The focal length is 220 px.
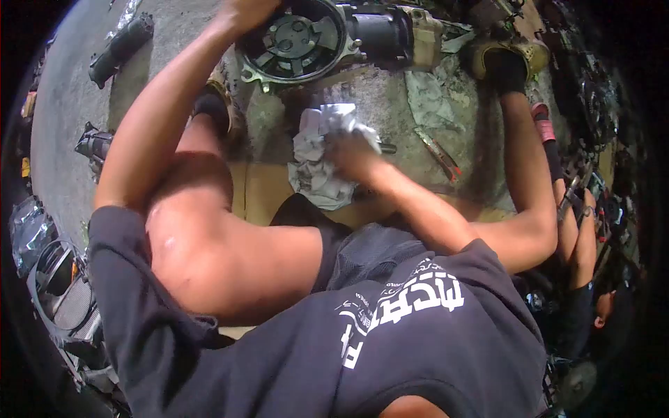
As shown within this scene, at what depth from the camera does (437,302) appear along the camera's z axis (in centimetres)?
18.6

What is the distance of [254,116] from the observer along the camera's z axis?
46.4cm

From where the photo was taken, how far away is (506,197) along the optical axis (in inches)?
19.82

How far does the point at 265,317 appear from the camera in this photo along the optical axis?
19.4cm

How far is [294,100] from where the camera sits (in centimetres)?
44.7

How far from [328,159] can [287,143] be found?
114 millimetres

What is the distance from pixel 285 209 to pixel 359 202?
0.238 m

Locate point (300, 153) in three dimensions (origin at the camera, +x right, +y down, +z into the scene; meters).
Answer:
(-0.058, -0.137, 0.466)

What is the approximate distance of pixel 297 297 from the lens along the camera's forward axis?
0.793ft

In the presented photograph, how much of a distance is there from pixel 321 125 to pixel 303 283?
33.4cm

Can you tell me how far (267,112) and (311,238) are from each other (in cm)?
33.2

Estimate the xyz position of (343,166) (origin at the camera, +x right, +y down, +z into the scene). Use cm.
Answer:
(3.3, -9.6, 42.0)

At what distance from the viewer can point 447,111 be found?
425 millimetres

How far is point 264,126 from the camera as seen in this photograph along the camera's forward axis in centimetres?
47.3

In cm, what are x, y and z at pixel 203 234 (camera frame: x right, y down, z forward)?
(-9.9, 1.6, 15.3)

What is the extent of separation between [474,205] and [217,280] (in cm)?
63.2

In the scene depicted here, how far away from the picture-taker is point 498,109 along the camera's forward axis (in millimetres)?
403
